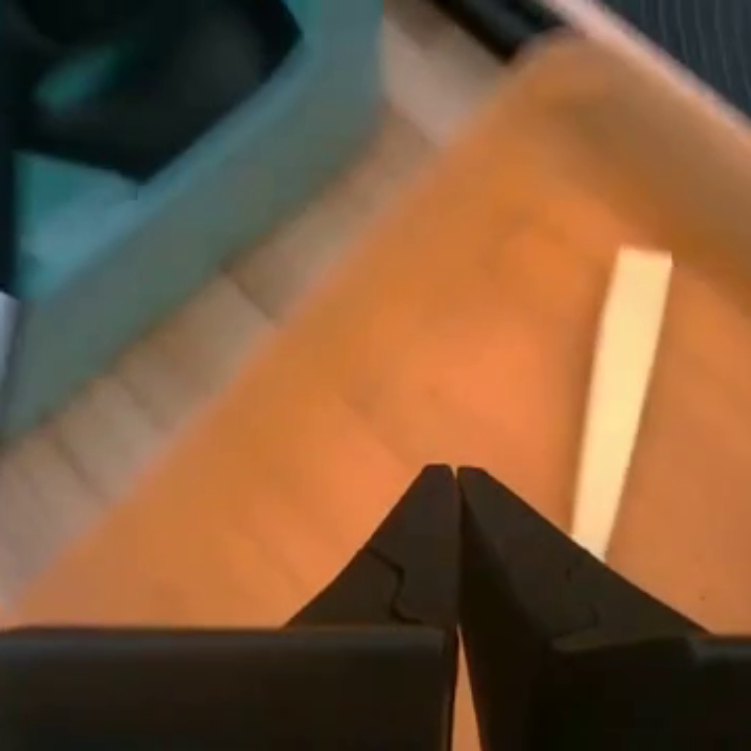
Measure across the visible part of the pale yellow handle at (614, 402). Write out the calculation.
Real span: about 1.7 cm
Opposite edges: (587, 396), (642, 408)
Span in the image = sqrt((642 - 587)^2 + (408 - 396)^2) = 56 px
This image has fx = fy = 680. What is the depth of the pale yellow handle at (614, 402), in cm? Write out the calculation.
Distance = focal length * real span / span in the image = 680 * 1.7 / 56 = 20.6 cm
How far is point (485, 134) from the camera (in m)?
0.192
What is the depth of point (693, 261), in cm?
22.6
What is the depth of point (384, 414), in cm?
23.7
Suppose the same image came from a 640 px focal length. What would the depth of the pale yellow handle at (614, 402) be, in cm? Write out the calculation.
Distance = focal length * real span / span in the image = 640 * 1.7 / 56 = 19.4 cm
